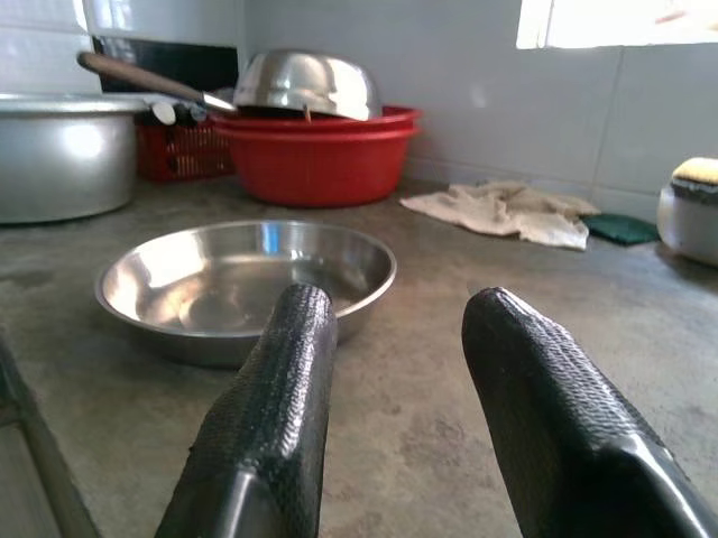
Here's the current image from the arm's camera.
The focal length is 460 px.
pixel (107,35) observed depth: 77.5 centimetres
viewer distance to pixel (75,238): 43.9 centimetres
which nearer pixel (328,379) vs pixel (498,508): Pixel (328,379)
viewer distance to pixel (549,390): 6.5 centimetres
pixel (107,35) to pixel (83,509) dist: 84.6 centimetres
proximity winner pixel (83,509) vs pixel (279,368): Pixel (279,368)
